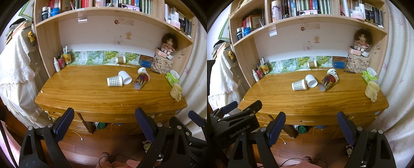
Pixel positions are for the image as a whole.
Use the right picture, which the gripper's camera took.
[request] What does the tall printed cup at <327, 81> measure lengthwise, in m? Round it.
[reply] 0.13 metres.
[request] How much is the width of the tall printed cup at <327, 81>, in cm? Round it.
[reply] 7 centimetres.
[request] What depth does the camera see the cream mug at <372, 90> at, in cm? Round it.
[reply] 38 centimetres.
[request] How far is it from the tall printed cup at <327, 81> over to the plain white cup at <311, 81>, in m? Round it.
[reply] 0.11 metres.
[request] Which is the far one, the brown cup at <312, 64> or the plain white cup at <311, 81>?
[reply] The brown cup.
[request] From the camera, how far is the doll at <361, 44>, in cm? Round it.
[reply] 49 centimetres.
